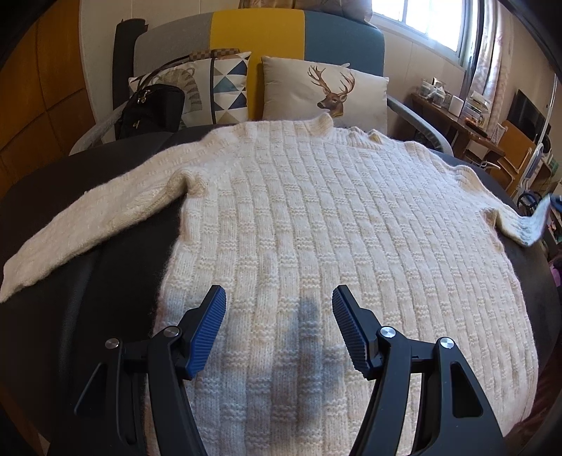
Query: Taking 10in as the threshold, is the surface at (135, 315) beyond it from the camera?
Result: no
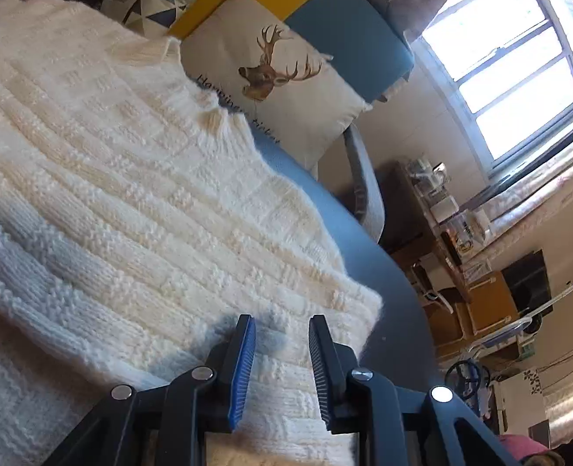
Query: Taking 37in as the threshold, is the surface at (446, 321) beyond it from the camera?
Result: yes
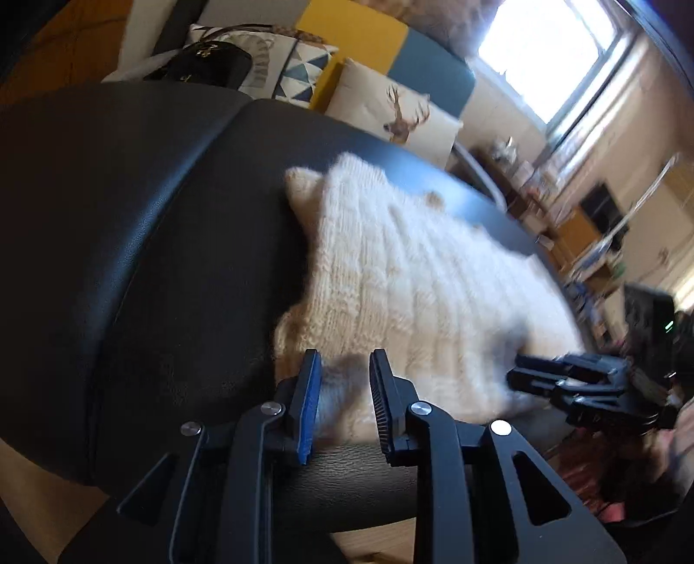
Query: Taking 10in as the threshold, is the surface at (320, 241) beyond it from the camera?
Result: no
